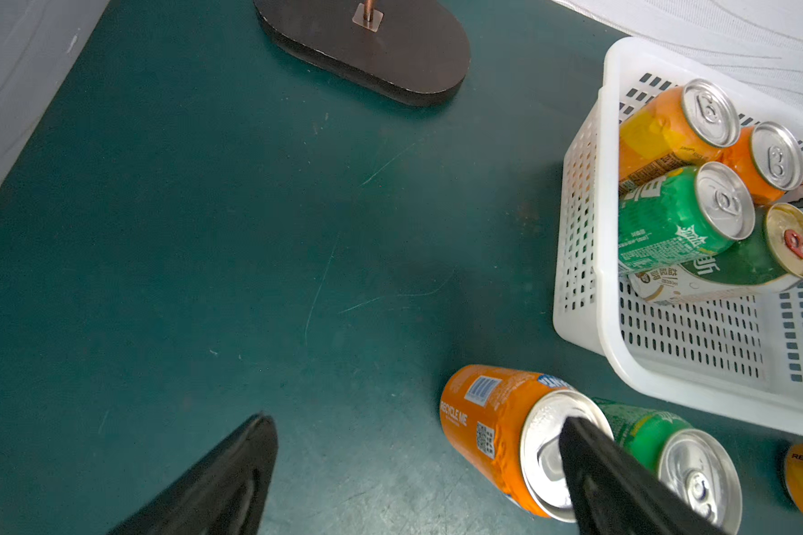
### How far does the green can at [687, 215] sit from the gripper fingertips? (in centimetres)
22.9 centimetres

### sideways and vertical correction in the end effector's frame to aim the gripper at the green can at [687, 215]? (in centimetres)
18.3 centimetres to the right; 2.2 centimetres up

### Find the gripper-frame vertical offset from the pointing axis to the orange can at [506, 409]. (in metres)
0.047 metres down

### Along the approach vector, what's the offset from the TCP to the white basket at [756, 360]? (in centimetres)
18.5 centimetres

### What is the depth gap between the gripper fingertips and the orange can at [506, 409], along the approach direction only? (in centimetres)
4.6 centimetres

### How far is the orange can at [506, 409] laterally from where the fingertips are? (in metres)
0.045 metres to the right

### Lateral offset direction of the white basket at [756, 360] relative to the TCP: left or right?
right

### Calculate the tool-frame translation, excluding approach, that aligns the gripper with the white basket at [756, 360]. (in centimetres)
36.5 centimetres to the right; 14.8 centimetres down

